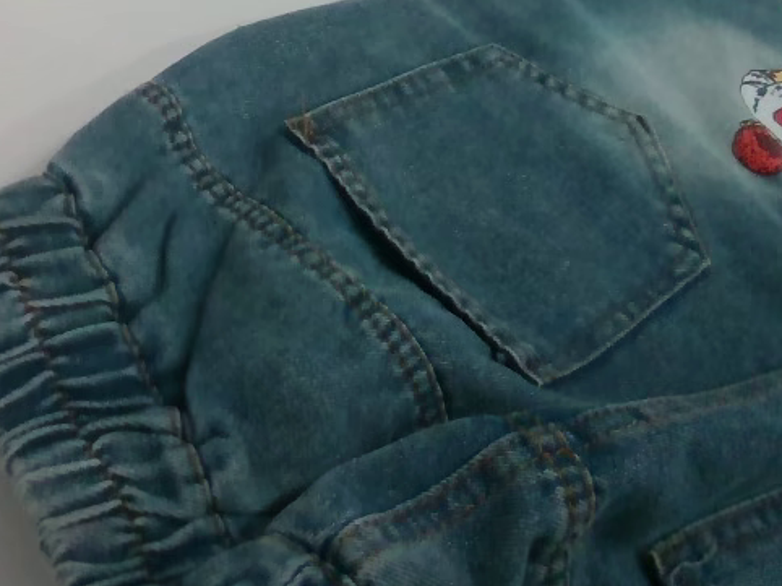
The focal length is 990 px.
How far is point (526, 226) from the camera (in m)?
0.375
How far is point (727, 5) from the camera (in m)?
0.521
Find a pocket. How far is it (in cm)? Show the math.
Position in the image: (528, 200)
Opposite edges: (422, 68), (634, 327)
Span in the image = sqrt((634 - 422)**2 + (327 - 68)**2) = 335 px
Real span ~ 13.4 cm
Distance from the camera = focal length * real span / span in the image = 990 * 13.4 / 335 = 39.6 cm
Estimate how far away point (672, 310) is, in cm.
37.1
